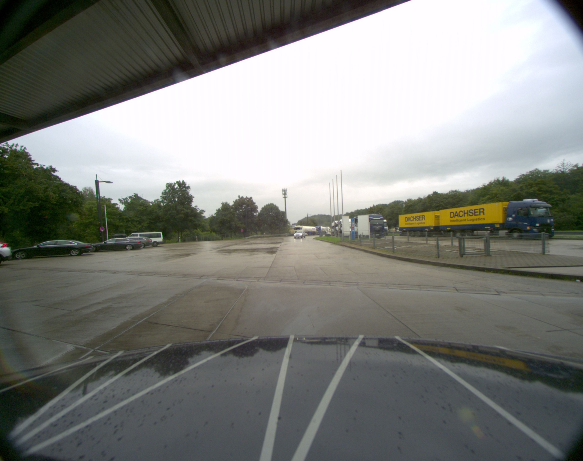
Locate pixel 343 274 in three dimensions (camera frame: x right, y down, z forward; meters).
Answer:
(1.87, 1.53, 7.59)

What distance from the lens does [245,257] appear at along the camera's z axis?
1331cm

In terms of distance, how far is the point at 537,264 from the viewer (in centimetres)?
752

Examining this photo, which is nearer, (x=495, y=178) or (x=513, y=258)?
(x=513, y=258)

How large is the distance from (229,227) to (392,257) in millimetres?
50360

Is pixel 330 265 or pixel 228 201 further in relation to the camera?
pixel 228 201

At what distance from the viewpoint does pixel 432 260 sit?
8.90 m

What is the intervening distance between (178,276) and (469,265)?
11.2 meters

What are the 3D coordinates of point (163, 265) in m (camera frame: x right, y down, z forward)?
(-6.92, 1.75, 10.96)

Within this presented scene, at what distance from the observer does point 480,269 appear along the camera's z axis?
22.9ft

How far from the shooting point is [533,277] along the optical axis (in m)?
5.80

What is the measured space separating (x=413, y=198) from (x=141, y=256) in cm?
6363

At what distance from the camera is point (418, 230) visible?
34.5 meters

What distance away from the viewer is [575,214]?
1202 inches

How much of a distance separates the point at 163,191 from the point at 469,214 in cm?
5184

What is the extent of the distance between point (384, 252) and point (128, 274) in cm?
1296

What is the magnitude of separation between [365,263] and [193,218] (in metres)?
40.3

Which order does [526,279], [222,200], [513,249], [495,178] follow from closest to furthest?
1. [526,279]
2. [513,249]
3. [495,178]
4. [222,200]

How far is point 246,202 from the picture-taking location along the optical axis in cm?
5817

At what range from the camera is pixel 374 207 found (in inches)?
3066

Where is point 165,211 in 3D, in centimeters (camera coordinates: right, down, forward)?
(-2513, -420, 4060)

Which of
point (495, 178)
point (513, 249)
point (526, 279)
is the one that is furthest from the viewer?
point (495, 178)

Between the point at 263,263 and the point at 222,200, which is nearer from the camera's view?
the point at 263,263
